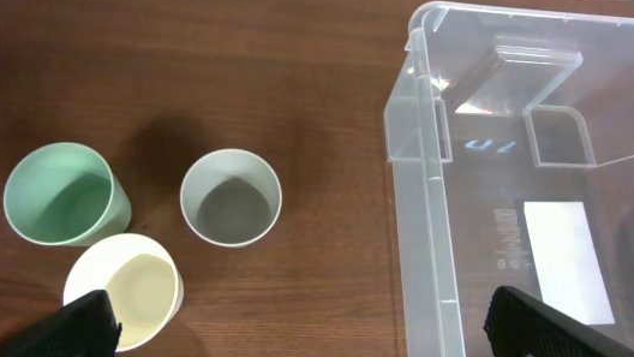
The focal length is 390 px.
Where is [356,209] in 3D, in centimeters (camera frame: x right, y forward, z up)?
(3.9, 39.7, -3.1)

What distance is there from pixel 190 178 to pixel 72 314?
229mm

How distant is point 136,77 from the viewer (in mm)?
411

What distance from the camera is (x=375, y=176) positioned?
0.41 metres

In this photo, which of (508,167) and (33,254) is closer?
(33,254)

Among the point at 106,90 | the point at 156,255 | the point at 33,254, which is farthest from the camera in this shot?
the point at 106,90

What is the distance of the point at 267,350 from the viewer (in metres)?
0.34

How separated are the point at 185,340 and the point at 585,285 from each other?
0.39 meters

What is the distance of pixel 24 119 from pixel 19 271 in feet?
0.50

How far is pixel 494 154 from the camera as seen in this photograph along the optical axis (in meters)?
0.44

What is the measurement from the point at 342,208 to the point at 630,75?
31.8 centimetres

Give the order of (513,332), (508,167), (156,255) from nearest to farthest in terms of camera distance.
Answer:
(513,332)
(156,255)
(508,167)

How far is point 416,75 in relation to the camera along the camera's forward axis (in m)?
0.31

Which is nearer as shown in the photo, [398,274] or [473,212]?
[398,274]

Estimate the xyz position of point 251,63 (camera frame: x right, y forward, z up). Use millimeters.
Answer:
(-74, 436, 130)

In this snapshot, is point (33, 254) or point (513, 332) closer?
point (513, 332)

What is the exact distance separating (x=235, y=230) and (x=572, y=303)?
0.34 m

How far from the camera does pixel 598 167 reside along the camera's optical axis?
447 millimetres

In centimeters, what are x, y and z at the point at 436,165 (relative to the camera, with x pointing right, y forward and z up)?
(8.4, 27.8, 0.9)

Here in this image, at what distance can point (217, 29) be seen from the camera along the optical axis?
1.456 feet

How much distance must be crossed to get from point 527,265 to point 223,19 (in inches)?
16.76

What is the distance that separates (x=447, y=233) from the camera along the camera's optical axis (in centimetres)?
25.8

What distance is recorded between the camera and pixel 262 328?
1.146 feet
